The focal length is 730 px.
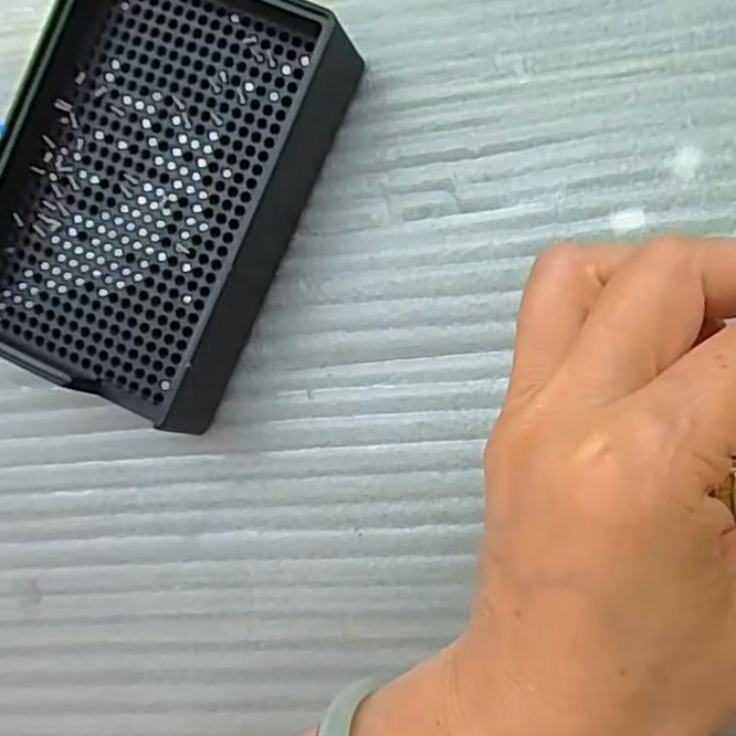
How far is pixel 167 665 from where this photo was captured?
9.97 inches

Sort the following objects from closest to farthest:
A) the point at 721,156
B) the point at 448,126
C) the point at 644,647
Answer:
1. the point at 644,647
2. the point at 721,156
3. the point at 448,126

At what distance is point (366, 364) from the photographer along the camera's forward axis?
246mm

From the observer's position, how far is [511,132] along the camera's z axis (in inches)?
9.37

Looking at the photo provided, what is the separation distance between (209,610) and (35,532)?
7.0 cm

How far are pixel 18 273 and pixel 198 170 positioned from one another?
71 mm

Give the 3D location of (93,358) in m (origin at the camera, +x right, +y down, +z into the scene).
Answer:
(-0.088, -0.002, 0.252)

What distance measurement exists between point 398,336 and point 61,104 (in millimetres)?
134

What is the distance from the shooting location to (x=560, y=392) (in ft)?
0.46

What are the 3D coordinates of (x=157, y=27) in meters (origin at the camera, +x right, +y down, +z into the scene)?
(-0.066, -0.109, 0.258)

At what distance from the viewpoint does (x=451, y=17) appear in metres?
0.25

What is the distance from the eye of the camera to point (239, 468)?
0.829 feet

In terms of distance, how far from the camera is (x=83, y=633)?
263mm

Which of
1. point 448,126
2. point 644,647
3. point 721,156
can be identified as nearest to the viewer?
point 644,647

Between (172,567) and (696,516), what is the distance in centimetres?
18.9

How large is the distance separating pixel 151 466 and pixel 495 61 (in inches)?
6.98

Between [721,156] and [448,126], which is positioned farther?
[448,126]

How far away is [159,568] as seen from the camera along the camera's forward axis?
0.26m

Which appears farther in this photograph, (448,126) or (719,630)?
(448,126)

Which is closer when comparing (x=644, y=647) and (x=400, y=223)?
(x=644, y=647)

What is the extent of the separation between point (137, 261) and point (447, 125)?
11.0 cm

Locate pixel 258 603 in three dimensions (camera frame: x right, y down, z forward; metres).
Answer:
(-0.036, 0.079, 0.246)

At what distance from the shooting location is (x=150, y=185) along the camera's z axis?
25.3 centimetres
